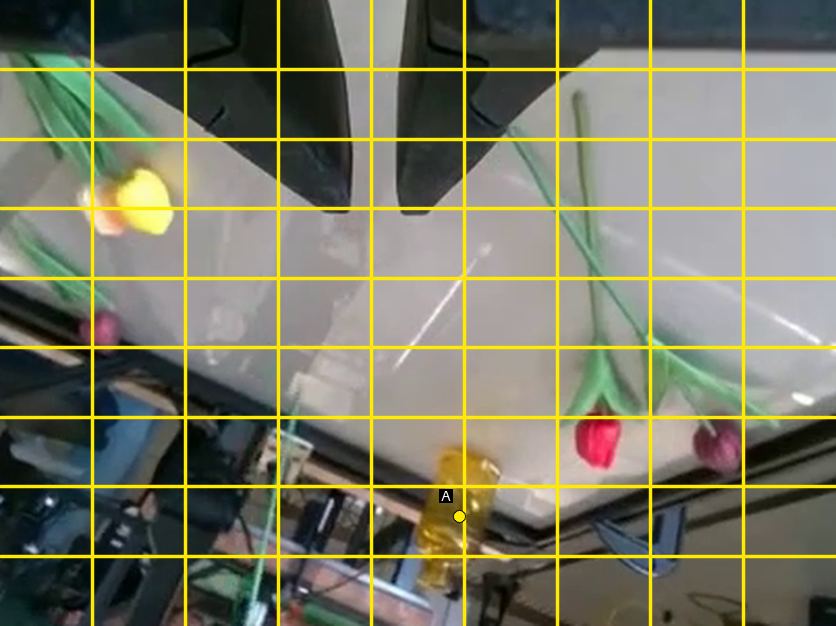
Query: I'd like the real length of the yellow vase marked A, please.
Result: 135 millimeters
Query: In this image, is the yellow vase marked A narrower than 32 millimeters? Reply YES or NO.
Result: NO
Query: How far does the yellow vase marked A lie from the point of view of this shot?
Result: 640 millimeters
